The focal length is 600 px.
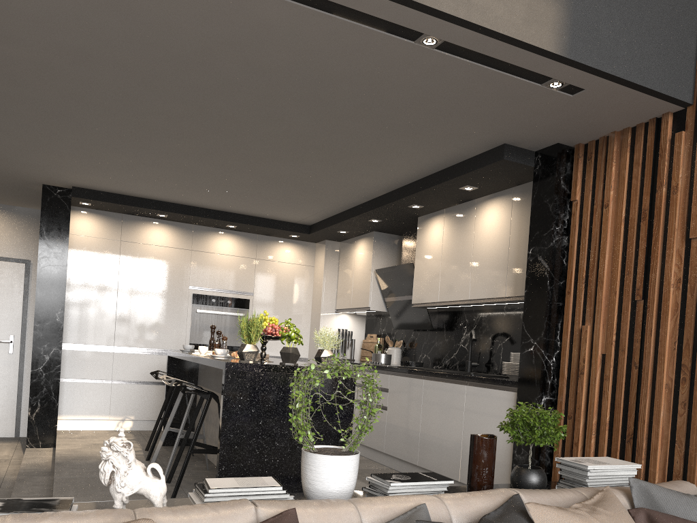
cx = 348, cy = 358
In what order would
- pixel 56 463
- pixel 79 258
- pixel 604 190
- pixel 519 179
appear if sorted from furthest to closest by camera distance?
pixel 79 258, pixel 56 463, pixel 519 179, pixel 604 190

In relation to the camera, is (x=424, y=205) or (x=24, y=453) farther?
(x=24, y=453)

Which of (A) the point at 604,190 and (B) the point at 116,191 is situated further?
(B) the point at 116,191

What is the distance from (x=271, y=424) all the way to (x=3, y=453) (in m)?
3.69

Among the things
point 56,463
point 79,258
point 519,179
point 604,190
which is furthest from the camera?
point 79,258

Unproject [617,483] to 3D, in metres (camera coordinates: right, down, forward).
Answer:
(1.22, 0.57, 2.70)

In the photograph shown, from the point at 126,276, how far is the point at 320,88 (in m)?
3.92

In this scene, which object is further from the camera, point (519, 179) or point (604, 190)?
point (519, 179)

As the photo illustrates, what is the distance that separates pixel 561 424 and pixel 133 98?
3.22 meters

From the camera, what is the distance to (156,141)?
13.7 ft

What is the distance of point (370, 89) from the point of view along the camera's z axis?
3.12 metres

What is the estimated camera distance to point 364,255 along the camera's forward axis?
21.2 ft

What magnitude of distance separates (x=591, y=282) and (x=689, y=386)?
858mm

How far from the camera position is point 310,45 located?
2.71 metres

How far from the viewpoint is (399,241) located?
6424mm

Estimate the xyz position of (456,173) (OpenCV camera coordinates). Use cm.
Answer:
(76, -130, 421)

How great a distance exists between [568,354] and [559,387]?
0.21m

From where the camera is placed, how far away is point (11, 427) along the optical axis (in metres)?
6.86

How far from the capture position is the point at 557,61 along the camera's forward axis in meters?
2.70

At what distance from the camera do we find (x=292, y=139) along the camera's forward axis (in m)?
3.97

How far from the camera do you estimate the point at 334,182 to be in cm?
491

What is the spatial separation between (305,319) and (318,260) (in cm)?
73

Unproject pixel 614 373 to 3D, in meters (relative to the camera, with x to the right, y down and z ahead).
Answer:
(1.51, 0.08, 3.38)
